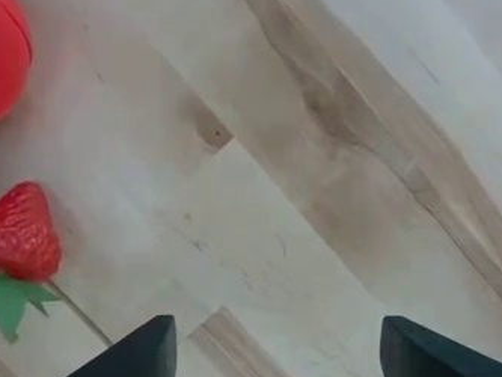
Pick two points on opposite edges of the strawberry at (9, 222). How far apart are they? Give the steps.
Actual span ≈ 2.9 cm
Endpoints: (9, 190), (9, 275)
Apparent span = 275 - 190 = 85 px
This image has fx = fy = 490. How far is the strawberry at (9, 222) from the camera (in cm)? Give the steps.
Distance = focal length × actual span / apparent span = 490 × 2.9 / 85 = 16.7 cm
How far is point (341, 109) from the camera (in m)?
0.178
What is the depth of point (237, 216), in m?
0.182
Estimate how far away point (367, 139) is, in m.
0.180
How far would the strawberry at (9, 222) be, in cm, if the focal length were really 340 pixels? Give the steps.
Distance = focal length × actual span / apparent span = 340 × 2.9 / 85 = 11.6 cm
